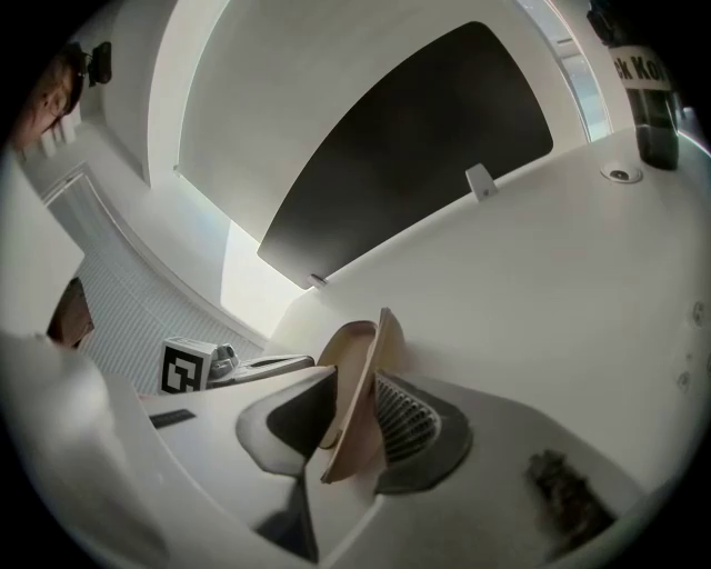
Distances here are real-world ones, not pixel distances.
Operator: What's the length of the vector from the spot at pixel (x=360, y=262) to the spot at pixel (x=493, y=215)?
Robot: Measured point to point, the spot at pixel (x=360, y=262) and the spot at pixel (x=493, y=215) are 33.1 cm apart.
Operator: Compute the depth of the spot at pixel (x=413, y=335) in camera coordinates.
Robot: Along the camera's viewing axis, the spot at pixel (x=413, y=335) is 20.1 cm out.
Operator: What distance separates the spot at pixel (x=489, y=259) from the spot at pixel (x=264, y=350)?
Robot: As the crow flies, the spot at pixel (x=489, y=259) to the spot at pixel (x=264, y=350) is 82.5 cm.
Operator: What's the as-the-crow-flies distance from the spot at pixel (x=294, y=203) to the spot at pixel (x=441, y=226)?
Robot: Measured in 3D, the distance from the spot at pixel (x=294, y=203) to the spot at pixel (x=441, y=226) is 32.6 cm.
Operator: Which object lies further away from the lens, the spot at pixel (x=493, y=215) or the spot at pixel (x=489, y=259)?
Robot: Measured from the camera, the farther of the spot at pixel (x=493, y=215) and the spot at pixel (x=489, y=259) is the spot at pixel (x=493, y=215).
Operator: Which of the two, the spot at pixel (x=360, y=262) or the spot at pixel (x=264, y=350), is further from the camera?
Robot: Of the pair the spot at pixel (x=360, y=262) and the spot at pixel (x=264, y=350), the one farther out is the spot at pixel (x=264, y=350).
